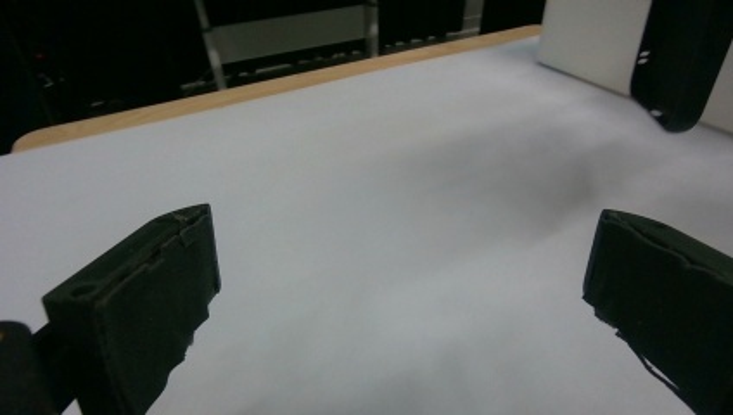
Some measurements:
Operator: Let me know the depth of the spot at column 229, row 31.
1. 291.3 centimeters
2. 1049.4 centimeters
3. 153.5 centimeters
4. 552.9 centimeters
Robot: 3
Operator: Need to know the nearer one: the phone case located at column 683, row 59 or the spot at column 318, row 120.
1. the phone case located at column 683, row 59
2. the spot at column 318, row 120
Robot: 1
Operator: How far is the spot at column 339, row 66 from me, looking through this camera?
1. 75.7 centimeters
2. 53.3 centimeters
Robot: 2
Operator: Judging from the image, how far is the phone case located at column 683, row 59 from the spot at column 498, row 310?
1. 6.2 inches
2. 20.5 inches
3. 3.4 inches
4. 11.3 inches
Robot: 1
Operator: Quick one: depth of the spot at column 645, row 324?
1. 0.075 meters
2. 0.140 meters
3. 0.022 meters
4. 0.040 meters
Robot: 1
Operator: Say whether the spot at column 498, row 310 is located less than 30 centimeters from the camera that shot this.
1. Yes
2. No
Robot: 1
